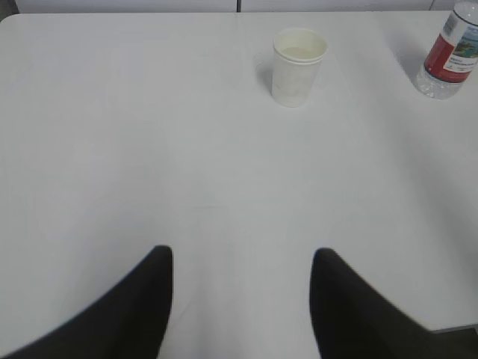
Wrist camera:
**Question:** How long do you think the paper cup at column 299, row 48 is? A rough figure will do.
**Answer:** 4 in

